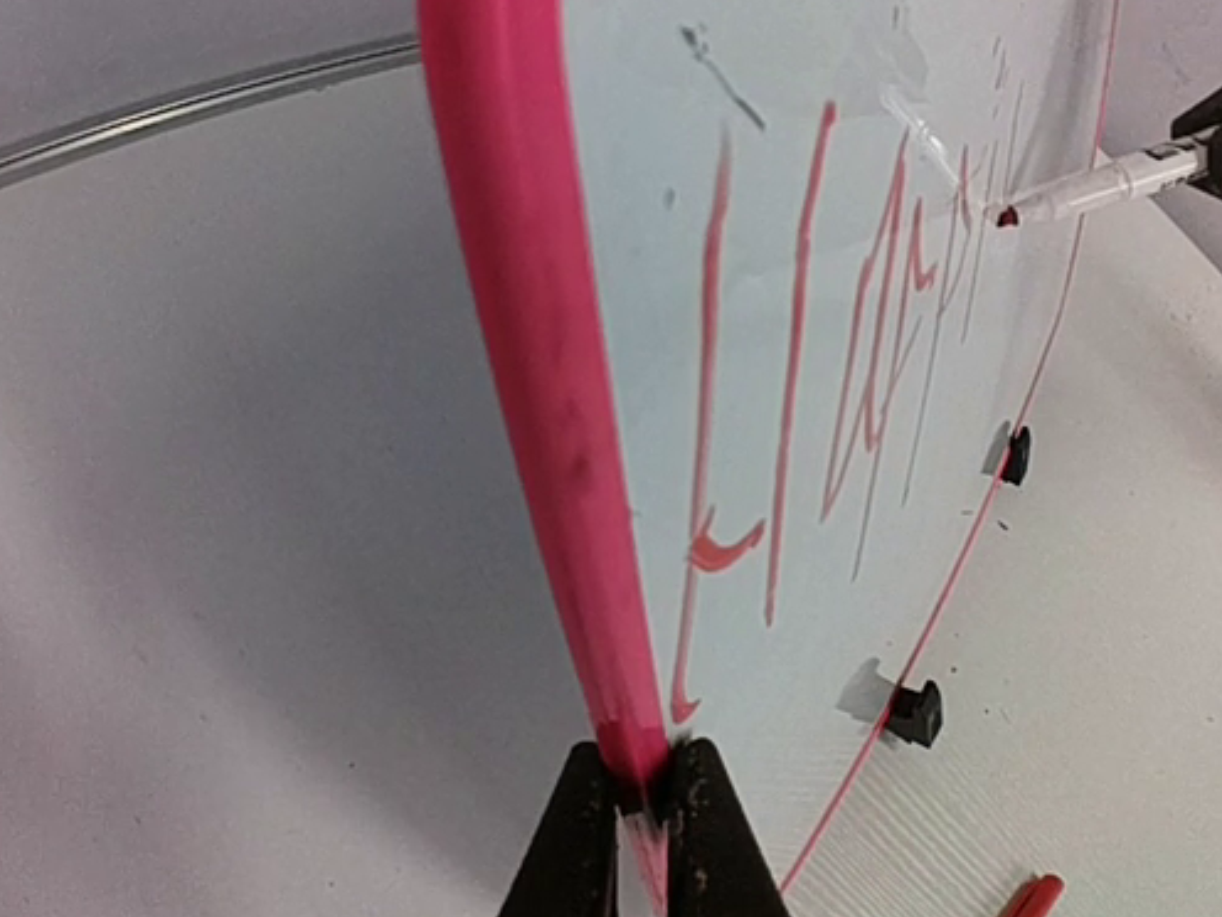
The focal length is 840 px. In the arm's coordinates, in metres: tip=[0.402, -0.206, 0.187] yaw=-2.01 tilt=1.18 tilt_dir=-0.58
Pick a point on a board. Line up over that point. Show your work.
Board: at (762, 23)
Where the gripper would land: (654, 766)
Error right in the picture ≈ -0.016 m (as if seen from straight overhead; perspective puts the point's pixel right of the landing spot)
Error up in the picture ≈ 0.032 m
Picture right, in the arm's axes = (cos(yaw), sin(yaw)) = (cos(-2.01), sin(-2.01)) = (-0.425, -0.905)
Picture up, in the arm's axes = (-sin(yaw), cos(yaw)) = (0.905, -0.425)
Move = error right × picture right + error up × picture up = -0.016 × (-0.425, -0.905) + 0.032 × (0.905, -0.425) = (0.036, 0.001) m
Target = tip + move = (0.402, -0.206) + (0.036, 0.001) = (0.438, -0.205) m
Distance to move = √(0.036² + 0.001²) = 0.036 m
Lined up before the move (within 0.02 m)? 0.036 ≥ 0.02, so no
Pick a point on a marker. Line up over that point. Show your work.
Marker: at (1124, 178)
Where the gripper would land: (654, 766)
Error right in the picture ≈ 0.098 m
Error up in the picture ≈ 0.113 m
Picture right, in the arm's axes = (cos(yaw), sin(yaw)) = (cos(-2.01), sin(-2.01)) = (-0.425, -0.905)
Picture up, in the arm's axes = (-sin(yaw), cos(yaw)) = (0.905, -0.425)
Move = error right × picture right + error up × picture up = 0.098 × (-0.425, -0.905) + 0.113 × (0.905, -0.425) = (0.061, -0.137) m
Target = tip + move = (0.402, -0.206) + (0.061, -0.137) = (0.463, -0.343) m
Distance to move = √(0.061² + (-0.137)²) = 0.150 m
Lined up before the move (within 0.02 m)? 0.150 ≥ 0.02, so no
